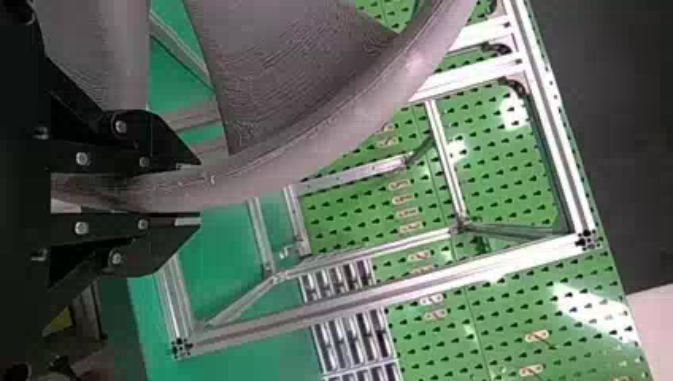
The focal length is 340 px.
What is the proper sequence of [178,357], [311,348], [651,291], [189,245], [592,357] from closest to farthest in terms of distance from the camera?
1. [178,357]
2. [189,245]
3. [311,348]
4. [592,357]
5. [651,291]

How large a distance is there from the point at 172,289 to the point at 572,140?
1.293m

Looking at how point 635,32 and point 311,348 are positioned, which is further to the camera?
point 635,32

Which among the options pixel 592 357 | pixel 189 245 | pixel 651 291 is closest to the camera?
pixel 189 245

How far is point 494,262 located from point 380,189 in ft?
2.773

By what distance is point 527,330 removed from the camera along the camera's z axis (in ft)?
3.686

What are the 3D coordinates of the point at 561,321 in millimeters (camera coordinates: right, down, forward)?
(736, 423, 1121)

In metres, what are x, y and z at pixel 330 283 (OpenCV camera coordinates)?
(-0.022, 0.266, 1.015)

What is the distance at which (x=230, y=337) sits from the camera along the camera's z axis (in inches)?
13.59

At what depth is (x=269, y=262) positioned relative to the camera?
730 mm

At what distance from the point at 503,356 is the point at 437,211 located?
1.714ft

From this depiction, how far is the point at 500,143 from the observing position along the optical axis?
1166mm

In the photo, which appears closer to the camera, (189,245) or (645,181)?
(189,245)

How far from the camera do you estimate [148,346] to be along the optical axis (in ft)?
1.027

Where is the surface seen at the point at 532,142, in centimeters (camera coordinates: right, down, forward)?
(66.2, -17.6, 116.0)

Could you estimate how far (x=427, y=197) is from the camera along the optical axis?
3.828 ft

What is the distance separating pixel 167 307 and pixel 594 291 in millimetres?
1300

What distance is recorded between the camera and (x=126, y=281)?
12.18 inches

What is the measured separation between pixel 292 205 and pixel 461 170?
1.912 feet

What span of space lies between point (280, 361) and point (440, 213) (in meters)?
0.717

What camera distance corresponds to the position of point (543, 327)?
1122mm

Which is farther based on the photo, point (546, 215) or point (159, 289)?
point (546, 215)

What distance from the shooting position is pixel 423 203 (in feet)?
3.827
